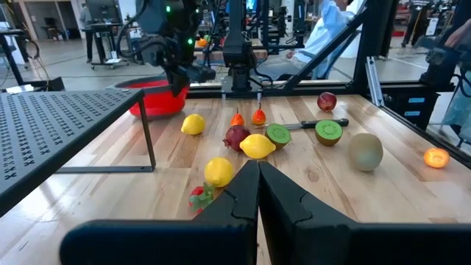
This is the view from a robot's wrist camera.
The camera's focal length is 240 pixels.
If something struck the small round orange-yellow fruit seen at 436,155 on its right as seen in the photo, would the small round orange-yellow fruit seen at 436,155 move toward the edge or the middle of the frame?
The middle

So that the arms' paths don't cross, which object should the right-hand arm in the image handle, the round yellow toy lemon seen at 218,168 or the small round orange-yellow fruit seen at 436,155?
The small round orange-yellow fruit

